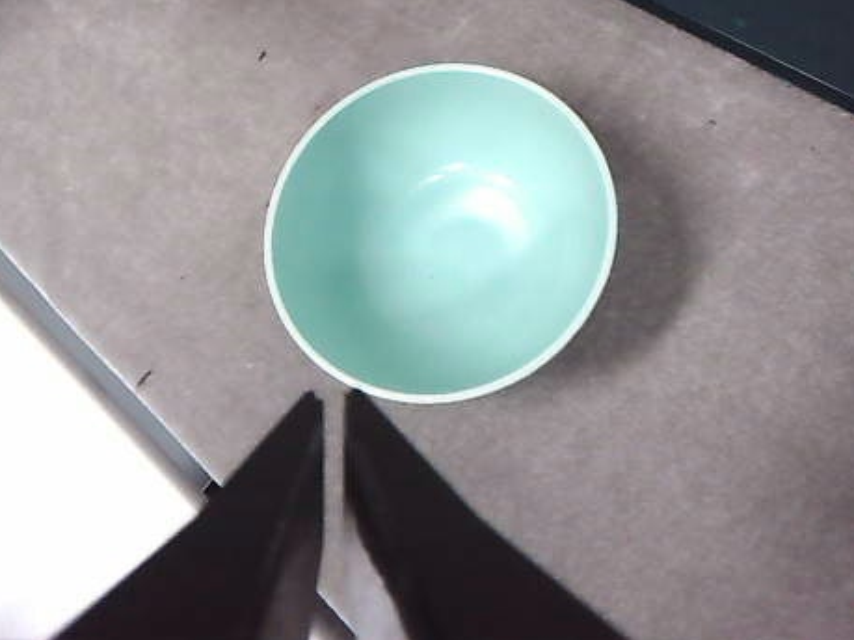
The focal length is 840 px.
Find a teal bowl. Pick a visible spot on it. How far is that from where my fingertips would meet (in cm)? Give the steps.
Where the fingertips would meet: at (336, 418), depth ≈ 12.3 cm
Teal bowl: at (440, 224), depth ≈ 32.9 cm
Ahead = object depth - fingertip depth = 32.9 - 12.3 = 20.6 cm
Right of the fingertips ≈ 4.3 cm
Down from the fingertips ≈ -2.7 cm
Distance = sqrt(ahead^2 + right^2 + down^2) = sqrt(20.6^2 + 4.3^2 + (-2.7)^2) = 21.2 cm
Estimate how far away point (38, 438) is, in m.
0.366
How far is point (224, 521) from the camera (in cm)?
8.5
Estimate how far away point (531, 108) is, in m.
0.288
